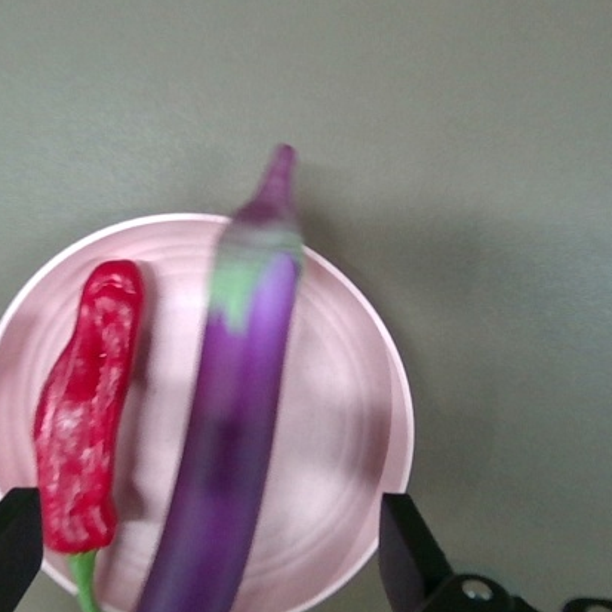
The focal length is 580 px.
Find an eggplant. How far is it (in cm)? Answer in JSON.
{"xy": [230, 437], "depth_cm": 22.7}
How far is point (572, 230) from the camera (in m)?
0.264
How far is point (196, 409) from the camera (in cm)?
23.6
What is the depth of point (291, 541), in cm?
28.3
